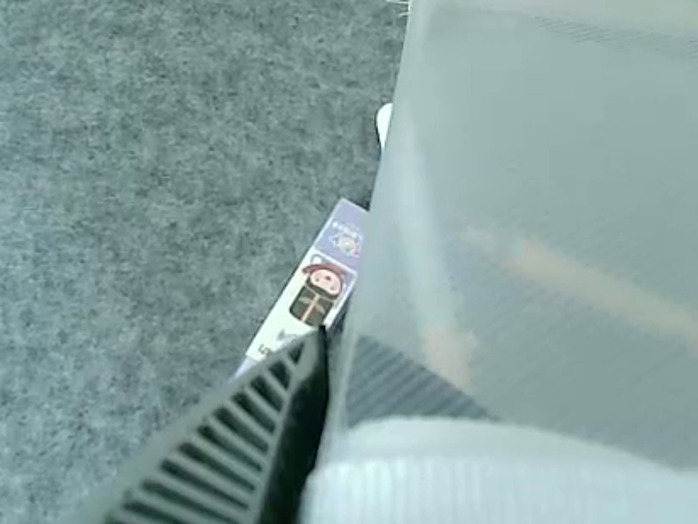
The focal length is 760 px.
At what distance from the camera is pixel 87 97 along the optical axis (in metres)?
0.23

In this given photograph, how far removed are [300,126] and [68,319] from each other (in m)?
0.08

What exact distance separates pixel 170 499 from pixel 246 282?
0.444ft

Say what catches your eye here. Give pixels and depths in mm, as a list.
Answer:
- pouch (634, 192): 173 mm

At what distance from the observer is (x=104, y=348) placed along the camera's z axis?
210 mm

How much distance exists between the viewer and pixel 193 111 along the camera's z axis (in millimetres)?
223

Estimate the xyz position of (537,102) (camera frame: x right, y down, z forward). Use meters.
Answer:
(0.045, -0.038, 0.180)

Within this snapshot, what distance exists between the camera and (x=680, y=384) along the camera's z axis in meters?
0.16

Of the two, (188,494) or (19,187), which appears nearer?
(188,494)

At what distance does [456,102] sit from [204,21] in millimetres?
89

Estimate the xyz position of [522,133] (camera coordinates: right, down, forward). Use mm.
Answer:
(41, -30, 178)

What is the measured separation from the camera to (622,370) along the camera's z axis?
0.535ft

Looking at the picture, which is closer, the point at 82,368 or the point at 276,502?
the point at 276,502

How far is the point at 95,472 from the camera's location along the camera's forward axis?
0.666 feet

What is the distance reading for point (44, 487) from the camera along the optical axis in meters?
0.20

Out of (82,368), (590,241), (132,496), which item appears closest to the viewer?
(132,496)

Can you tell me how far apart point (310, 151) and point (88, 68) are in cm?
6.8

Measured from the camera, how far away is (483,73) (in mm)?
182
